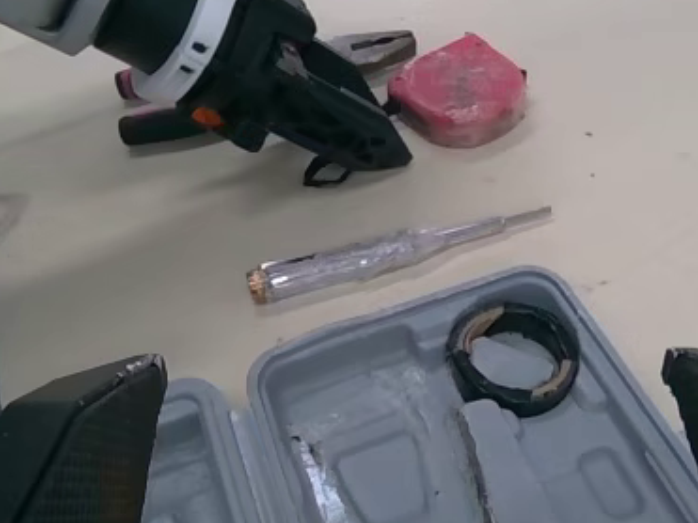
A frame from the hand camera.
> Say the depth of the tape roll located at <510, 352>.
approx. 10.4 inches
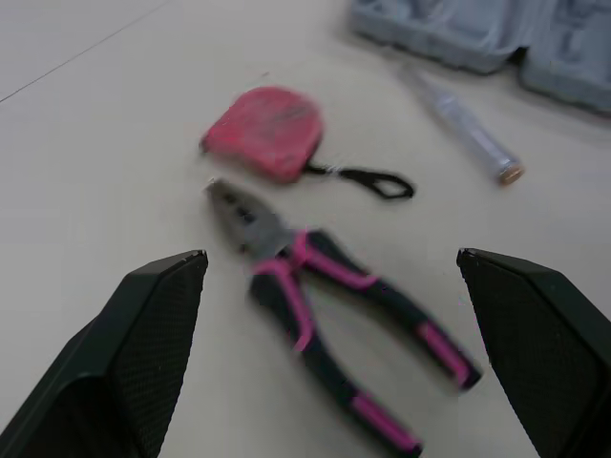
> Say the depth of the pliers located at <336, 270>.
approx. 7.1 inches
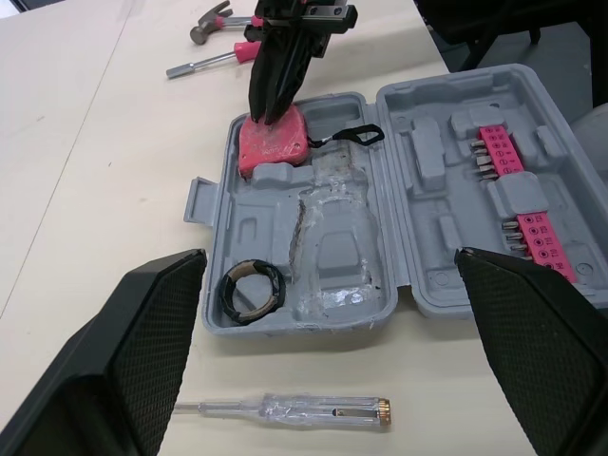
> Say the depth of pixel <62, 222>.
approx. 13.8 inches
